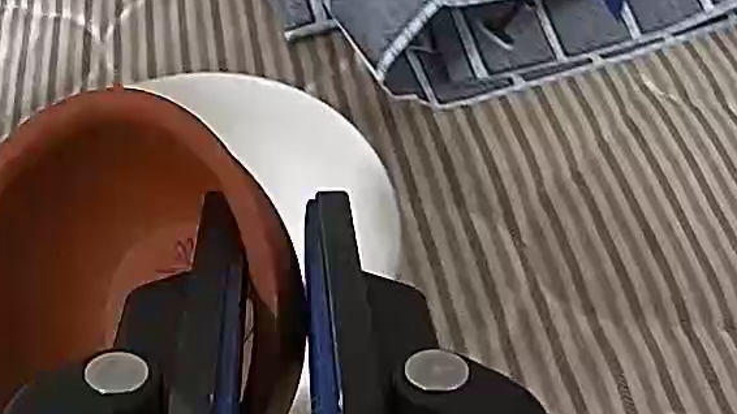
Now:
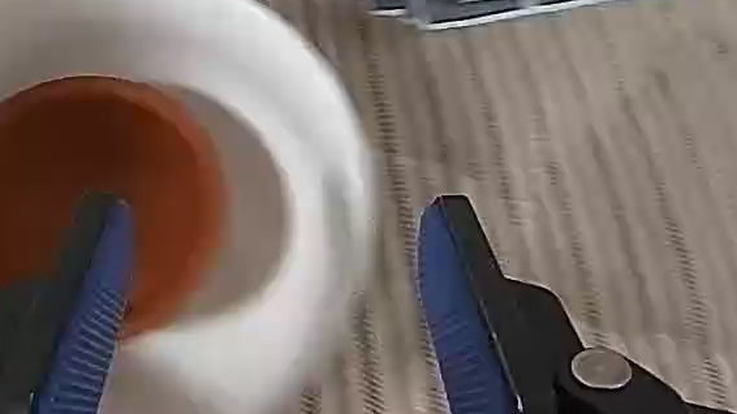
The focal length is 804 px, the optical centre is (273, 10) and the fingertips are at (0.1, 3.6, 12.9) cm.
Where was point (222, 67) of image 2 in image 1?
[278, 143]
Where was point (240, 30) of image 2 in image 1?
[290, 114]
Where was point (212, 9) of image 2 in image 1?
[268, 101]
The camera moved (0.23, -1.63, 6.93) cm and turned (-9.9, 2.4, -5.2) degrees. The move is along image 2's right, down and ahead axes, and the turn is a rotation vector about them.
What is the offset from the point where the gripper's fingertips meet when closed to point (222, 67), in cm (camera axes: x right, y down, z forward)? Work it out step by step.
In image 1: (278, 143)
Lens distortion: small
Corrected for the turn = (278, 143) rotated by (9.9, -2.4, 5.2) degrees = (239, 1)
Parallax in y = 1 − 67 = -66 px
Pixels from centre = 1 − 10 = -9 px
Depth = (focal length × move down − pixels from centre × move ahead) / parallax = (804 × (-1.63) − (-9) × 6.93) / (-66) = (-1310.52 − (-62.37)) / (-66) = -1248.15 / (-66) = 18.9 cm
Right of the camera = (x − centre x) × depth / focal length = (222 − 273) × 18.9 / 804 = -1.2 cm
Down from the camera = (y − centre y) × depth / focal length = (67 − 10) × 18.9 / 804 = 1.3 cm
From the fingertips = (right, down, depth) − fingertips = (-1.2, 1.3, 18.9) − (0.1, 3.6, 12.9) = (-1.3, -2.3, 6.0) cm
Would the fingertips close on that exact spot? no
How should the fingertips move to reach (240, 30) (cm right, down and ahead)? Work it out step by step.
In image 1: (290, 114)
Lens distortion: small
Corrected for the turn = (290, 114) rotated by (9.9, -2.4, 5.2) degrees = (253, -26)
Parallax in y = -26 − 30 = -56 px
Pixels from centre = -26 − 10 = -36 px
Depth = (focal length × move down − pixels from centre × move ahead) / parallax = (804 × (-1.63) − (-36) × 6.93) / (-56) = (-1310.52 − (-249.48)) / (-56) = -1061.04 / (-56) = 18.9 cm
Right of the camera = (x − centre x) × depth / focal length = (240 − 273) × 18.9 / 804 = -0.8 cm
Down from the camera = (y − centre y) × depth / focal length = (30 − 10) × 18.9 / 804 = 0.5 cm
From the fingertips = (right, down, depth) − fingertips = (-0.8, 0.5, 18.9) − (0.1, 3.6, 12.9) = (-0.9, -3.1, 6.0) cm
Would the fingertips close on that exact spot? no
